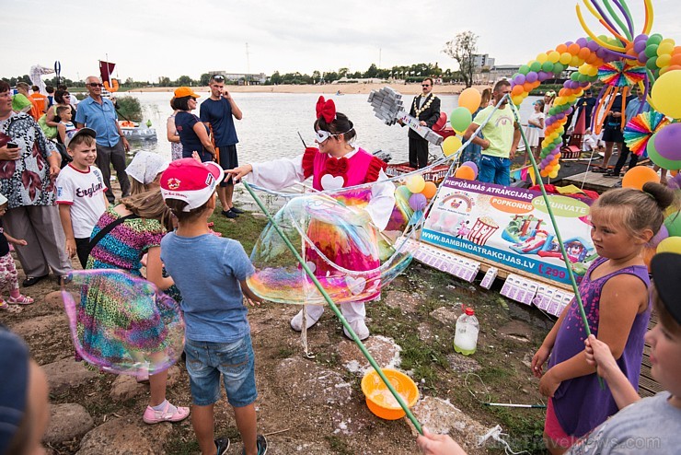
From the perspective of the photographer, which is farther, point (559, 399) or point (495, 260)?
point (495, 260)

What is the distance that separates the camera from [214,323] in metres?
2.01

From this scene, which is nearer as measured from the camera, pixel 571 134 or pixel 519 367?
pixel 519 367

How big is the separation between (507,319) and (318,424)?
2526 millimetres

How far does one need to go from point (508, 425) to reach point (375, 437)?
0.99 m

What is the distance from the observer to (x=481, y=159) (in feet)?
20.5

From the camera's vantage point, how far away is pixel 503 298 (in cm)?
455

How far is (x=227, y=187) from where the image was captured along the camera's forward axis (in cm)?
714

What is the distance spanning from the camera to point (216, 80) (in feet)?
20.7

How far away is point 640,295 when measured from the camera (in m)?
1.63

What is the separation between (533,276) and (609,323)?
116 inches

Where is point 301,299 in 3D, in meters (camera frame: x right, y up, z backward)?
(-0.28, -0.51, -2.65)

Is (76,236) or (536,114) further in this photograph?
(536,114)

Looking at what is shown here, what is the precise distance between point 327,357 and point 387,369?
0.62m

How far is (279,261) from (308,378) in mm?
1180

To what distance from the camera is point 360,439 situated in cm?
259

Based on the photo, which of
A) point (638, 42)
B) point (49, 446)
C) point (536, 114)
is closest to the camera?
point (49, 446)

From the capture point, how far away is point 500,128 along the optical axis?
19.3 feet

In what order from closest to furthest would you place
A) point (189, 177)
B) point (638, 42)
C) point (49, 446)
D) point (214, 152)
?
point (189, 177), point (49, 446), point (638, 42), point (214, 152)

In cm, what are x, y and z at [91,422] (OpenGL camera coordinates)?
(-178, -139, -267)

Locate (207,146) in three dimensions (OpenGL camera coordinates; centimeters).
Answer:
(-216, 131, -608)

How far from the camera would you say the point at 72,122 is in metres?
8.61

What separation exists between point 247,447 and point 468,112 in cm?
535
